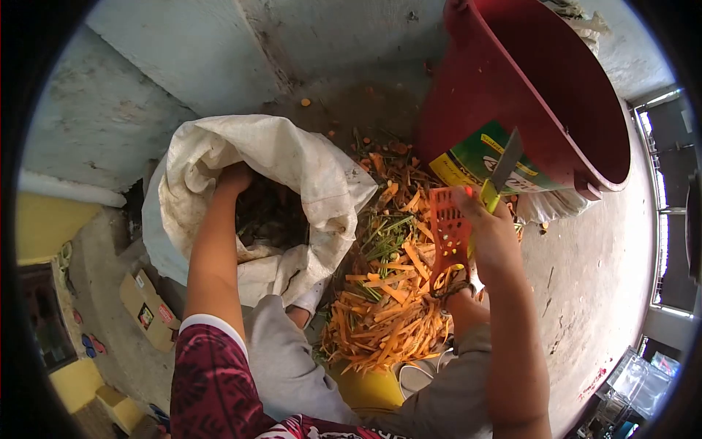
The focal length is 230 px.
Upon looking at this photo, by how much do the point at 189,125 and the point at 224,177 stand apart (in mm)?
196

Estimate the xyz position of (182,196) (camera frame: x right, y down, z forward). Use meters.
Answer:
(-0.317, -0.053, 0.308)

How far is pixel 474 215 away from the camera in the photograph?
18.2 cm

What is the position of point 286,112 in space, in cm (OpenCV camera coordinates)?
(-24.6, -38.0, 65.9)

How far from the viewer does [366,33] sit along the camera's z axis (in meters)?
0.49

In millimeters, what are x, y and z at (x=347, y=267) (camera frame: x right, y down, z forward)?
(-37, 119, 645)

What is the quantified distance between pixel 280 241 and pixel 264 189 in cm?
16.1

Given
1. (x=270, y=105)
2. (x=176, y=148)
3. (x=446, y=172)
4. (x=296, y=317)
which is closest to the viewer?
(x=176, y=148)

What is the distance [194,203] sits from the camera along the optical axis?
0.35 metres

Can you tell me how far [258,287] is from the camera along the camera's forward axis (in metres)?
0.45

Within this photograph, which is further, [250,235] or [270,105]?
[270,105]

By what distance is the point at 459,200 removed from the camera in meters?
0.19

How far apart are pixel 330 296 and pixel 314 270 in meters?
0.19

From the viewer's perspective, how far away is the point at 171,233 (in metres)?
0.28

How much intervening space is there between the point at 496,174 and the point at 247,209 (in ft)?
1.97

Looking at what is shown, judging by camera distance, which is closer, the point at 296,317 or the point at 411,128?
the point at 296,317

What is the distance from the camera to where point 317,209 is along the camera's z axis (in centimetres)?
37.3

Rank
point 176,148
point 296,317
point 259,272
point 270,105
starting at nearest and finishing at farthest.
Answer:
point 176,148 < point 259,272 < point 296,317 < point 270,105

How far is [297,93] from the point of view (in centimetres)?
65.3

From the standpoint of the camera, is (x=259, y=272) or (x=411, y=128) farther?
(x=411, y=128)

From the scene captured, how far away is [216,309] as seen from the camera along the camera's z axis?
0.679ft

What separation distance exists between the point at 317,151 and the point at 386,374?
0.58 meters

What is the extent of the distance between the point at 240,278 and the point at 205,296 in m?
0.17
